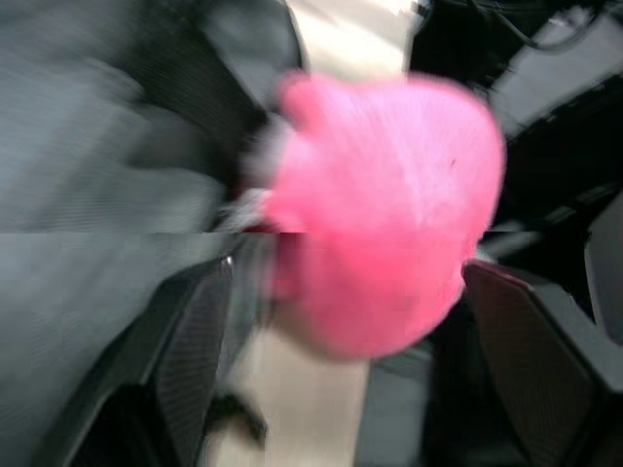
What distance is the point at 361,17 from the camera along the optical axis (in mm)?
281

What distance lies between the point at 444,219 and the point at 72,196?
0.10 meters

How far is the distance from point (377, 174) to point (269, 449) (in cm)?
8.7

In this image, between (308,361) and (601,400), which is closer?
(601,400)

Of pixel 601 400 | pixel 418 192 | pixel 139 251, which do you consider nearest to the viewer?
pixel 601 400

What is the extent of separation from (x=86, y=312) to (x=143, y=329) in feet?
0.05

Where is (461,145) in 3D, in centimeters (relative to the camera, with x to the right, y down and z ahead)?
(4.9, -2.8, 12.5)

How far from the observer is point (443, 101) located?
12.8 centimetres

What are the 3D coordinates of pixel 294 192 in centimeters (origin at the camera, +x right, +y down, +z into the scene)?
(-0.5, -1.2, 11.9)

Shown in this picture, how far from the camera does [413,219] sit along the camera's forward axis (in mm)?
115

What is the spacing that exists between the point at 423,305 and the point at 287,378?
1.92 inches

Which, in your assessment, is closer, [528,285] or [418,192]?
[528,285]

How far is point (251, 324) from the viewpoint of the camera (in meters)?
0.12

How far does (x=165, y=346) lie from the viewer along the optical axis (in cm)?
6.3

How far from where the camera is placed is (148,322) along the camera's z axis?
0.07 m

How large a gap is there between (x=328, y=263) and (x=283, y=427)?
51 millimetres

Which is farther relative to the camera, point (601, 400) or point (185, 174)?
point (185, 174)

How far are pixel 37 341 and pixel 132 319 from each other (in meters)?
0.02

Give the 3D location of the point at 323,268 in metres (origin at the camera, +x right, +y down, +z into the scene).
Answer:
(0.004, 0.011, 0.120)

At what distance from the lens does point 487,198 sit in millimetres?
125

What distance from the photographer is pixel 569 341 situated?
0.210 feet

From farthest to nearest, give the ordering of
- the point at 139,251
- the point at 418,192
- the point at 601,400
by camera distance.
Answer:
1. the point at 418,192
2. the point at 139,251
3. the point at 601,400

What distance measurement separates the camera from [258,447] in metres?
0.11
